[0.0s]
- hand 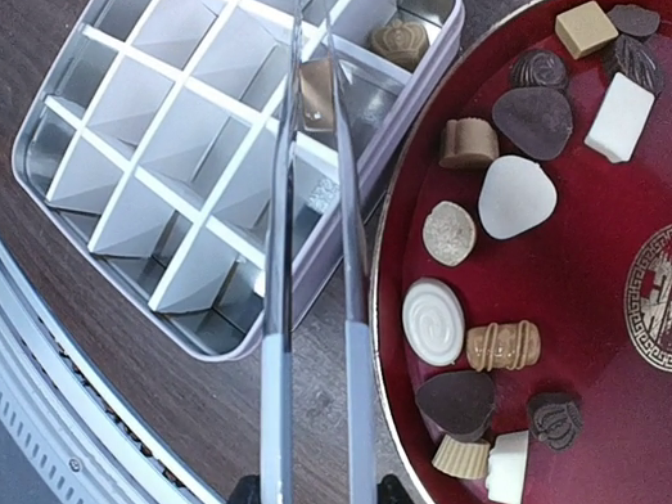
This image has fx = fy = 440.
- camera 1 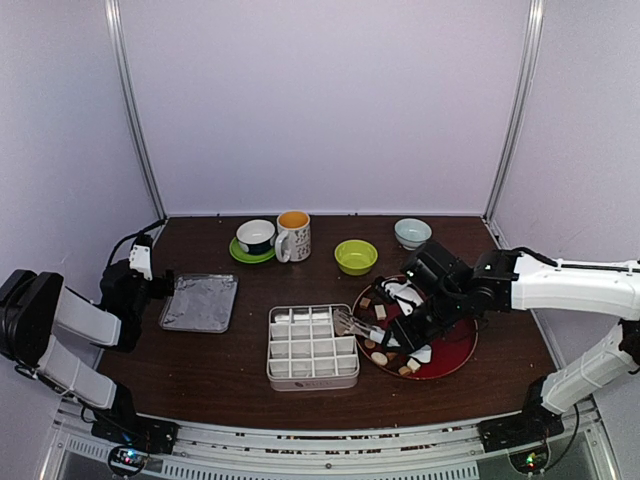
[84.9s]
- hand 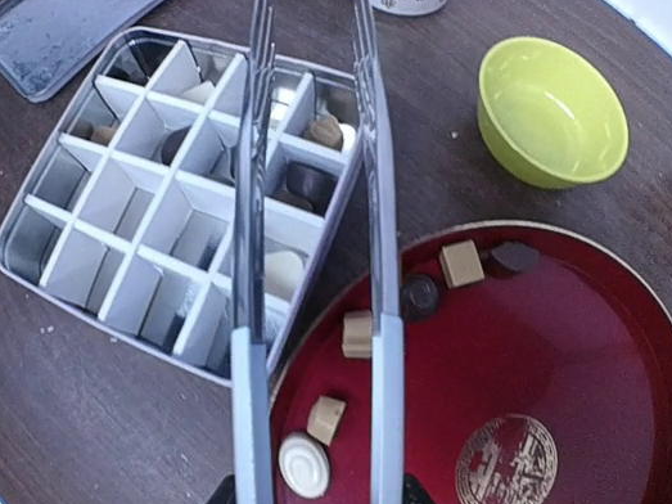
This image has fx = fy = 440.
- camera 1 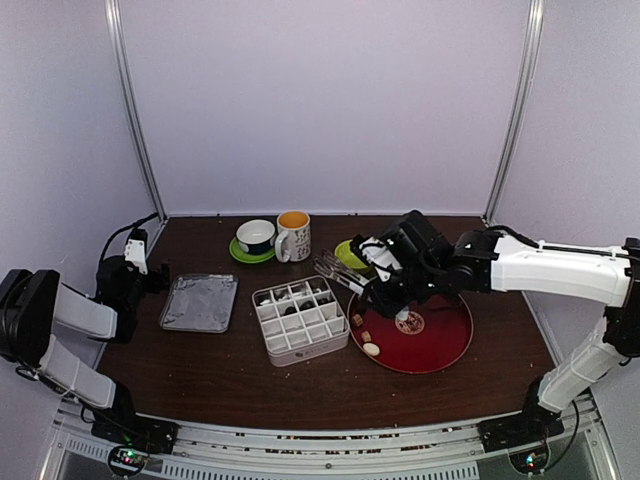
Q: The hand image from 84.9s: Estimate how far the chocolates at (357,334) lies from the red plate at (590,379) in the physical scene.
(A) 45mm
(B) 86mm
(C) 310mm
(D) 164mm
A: D
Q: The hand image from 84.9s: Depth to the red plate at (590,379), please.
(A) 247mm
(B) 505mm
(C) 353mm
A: A
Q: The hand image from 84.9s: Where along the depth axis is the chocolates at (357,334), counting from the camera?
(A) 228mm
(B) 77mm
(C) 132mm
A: A
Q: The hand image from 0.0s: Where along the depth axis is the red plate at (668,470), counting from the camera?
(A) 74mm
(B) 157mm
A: B
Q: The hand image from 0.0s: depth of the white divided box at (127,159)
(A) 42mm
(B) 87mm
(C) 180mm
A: C
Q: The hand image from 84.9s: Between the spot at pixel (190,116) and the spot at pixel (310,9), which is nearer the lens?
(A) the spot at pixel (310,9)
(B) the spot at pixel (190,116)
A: B
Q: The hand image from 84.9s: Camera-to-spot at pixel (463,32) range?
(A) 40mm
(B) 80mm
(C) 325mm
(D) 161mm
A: C
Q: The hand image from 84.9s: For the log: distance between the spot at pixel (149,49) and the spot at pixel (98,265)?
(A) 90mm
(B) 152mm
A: B
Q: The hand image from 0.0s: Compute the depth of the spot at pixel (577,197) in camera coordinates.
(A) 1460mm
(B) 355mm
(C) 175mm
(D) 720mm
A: C
